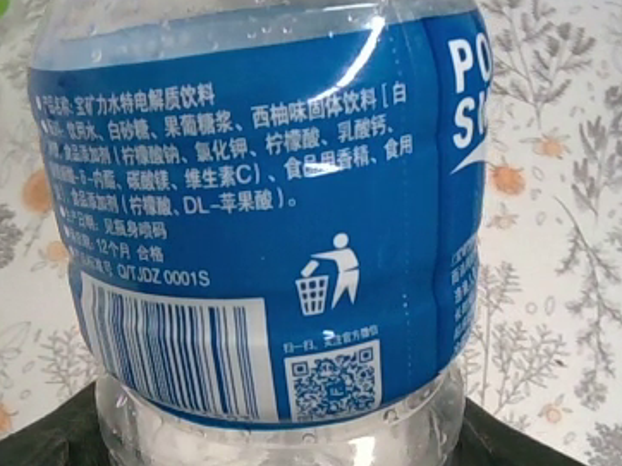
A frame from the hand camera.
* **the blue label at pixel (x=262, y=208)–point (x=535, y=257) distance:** 0.367 m
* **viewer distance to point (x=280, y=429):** 0.081 m
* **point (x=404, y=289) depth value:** 0.080 m
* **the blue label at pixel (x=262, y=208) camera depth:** 0.072 m
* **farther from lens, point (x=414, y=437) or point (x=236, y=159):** point (x=414, y=437)
